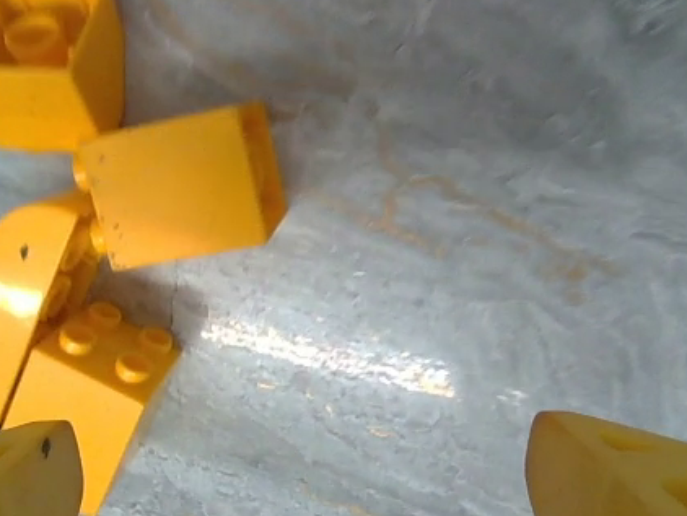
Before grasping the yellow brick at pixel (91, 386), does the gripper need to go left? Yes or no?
Yes.

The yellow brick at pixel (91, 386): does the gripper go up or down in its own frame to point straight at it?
Down.

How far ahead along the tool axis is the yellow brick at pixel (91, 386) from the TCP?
5.3 centimetres.

